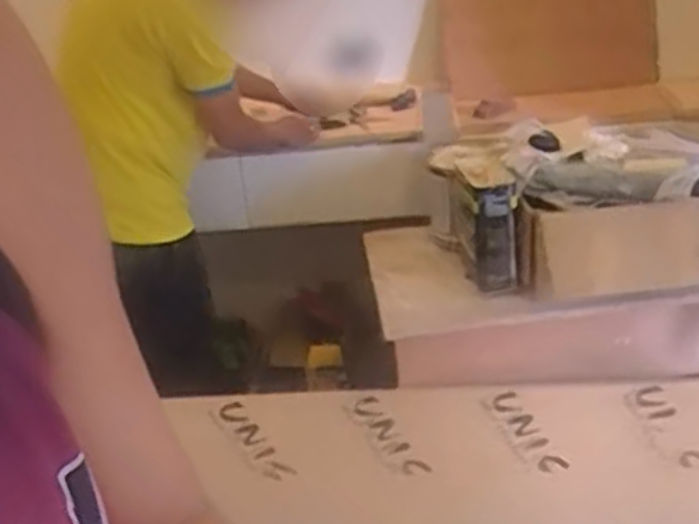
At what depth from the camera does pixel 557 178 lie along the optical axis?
1.795 metres

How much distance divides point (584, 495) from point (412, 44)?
1.432 metres

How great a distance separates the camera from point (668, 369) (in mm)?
1889

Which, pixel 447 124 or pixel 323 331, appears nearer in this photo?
pixel 447 124

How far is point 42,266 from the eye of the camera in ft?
0.961

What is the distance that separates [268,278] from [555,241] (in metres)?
1.305

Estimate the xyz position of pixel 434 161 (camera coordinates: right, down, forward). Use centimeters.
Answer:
(19.3, -22.8, 199.3)

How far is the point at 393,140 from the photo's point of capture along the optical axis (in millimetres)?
2315

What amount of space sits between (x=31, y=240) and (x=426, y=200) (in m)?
1.956

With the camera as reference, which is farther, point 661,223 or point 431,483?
point 431,483

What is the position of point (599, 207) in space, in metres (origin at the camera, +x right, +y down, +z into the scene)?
(0.494, -0.107, 1.737)

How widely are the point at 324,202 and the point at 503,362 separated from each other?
71.0 cm

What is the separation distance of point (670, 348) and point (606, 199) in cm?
38.9

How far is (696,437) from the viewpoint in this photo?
188.3 cm

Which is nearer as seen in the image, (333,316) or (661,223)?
(661,223)

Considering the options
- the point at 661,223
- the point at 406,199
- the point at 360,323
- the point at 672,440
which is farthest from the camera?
the point at 360,323

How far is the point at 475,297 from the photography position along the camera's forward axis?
185.9 centimetres

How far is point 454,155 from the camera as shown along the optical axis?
190.5 cm

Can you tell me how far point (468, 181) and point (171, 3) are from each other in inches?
27.51

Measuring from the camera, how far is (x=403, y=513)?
2025mm

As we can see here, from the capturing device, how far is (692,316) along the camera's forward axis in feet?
6.163

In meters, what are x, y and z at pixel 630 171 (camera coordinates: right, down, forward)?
(0.586, -0.189, 1.835)

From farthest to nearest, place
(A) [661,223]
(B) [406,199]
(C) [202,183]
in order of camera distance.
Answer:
(C) [202,183], (B) [406,199], (A) [661,223]
